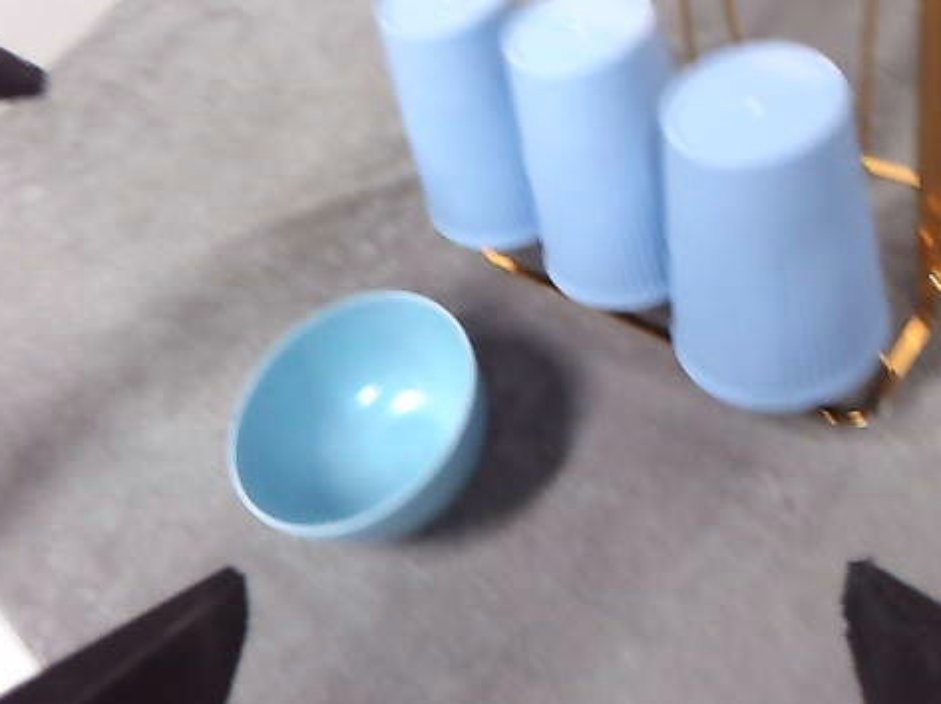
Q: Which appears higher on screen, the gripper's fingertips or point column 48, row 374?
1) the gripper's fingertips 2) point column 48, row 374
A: 2
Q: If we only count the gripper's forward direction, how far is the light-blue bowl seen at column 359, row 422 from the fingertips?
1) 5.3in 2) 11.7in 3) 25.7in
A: 2
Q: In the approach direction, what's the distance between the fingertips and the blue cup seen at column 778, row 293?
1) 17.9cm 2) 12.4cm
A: 1
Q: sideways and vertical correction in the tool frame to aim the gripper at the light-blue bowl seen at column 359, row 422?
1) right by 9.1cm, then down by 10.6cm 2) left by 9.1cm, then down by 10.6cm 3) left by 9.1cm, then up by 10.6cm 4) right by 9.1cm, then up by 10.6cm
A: 2
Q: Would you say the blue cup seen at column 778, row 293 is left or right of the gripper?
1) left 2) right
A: 2
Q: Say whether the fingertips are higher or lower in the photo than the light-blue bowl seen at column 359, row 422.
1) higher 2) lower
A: 2
